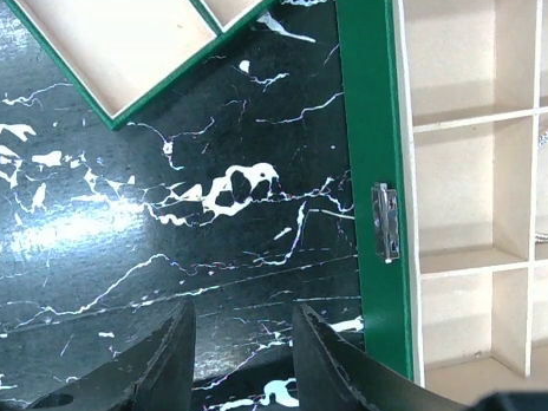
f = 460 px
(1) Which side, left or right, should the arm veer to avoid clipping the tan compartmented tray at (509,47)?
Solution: Left.
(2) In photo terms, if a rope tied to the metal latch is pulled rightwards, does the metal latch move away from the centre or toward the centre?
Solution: Away from the centre.
